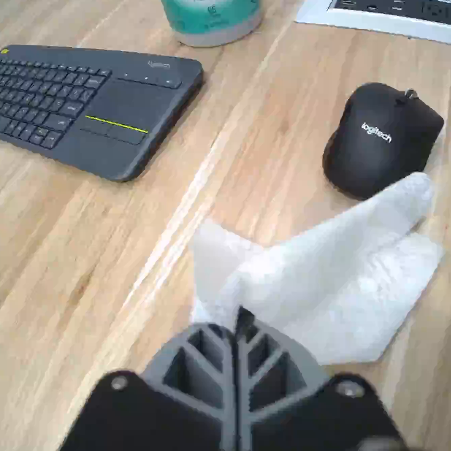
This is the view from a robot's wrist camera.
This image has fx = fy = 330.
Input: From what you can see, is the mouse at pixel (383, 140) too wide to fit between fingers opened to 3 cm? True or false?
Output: true
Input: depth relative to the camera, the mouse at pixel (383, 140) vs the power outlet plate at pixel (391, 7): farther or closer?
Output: closer
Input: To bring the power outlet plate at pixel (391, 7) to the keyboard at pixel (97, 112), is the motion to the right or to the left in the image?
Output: left
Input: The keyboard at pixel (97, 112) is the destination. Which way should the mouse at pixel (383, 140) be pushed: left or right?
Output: left
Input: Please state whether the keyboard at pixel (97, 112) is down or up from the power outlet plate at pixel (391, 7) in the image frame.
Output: down
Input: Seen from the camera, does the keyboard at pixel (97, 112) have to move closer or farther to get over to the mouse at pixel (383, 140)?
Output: closer
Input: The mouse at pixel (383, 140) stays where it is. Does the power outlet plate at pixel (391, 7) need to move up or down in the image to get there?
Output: down
